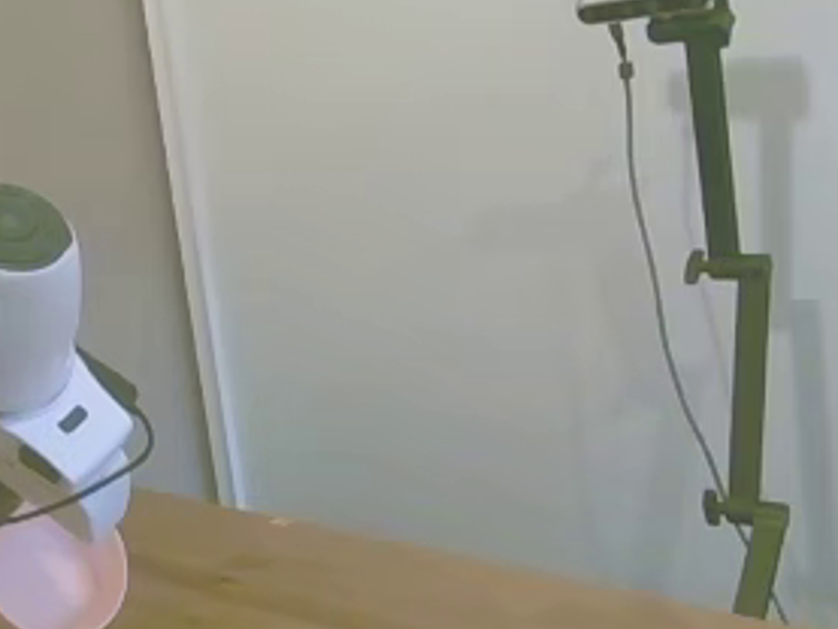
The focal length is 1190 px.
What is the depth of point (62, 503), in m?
0.804
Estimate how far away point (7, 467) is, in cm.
81.8
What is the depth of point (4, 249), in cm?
64.0
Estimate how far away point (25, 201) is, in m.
0.668
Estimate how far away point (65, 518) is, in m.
0.815
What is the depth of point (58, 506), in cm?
80.9
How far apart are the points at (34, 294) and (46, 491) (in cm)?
19.8
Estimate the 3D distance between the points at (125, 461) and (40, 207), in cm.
20.0
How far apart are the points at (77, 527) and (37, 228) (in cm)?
24.5
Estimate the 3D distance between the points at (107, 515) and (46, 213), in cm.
23.0
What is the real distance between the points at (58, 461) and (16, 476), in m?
0.086
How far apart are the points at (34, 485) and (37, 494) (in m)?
0.009
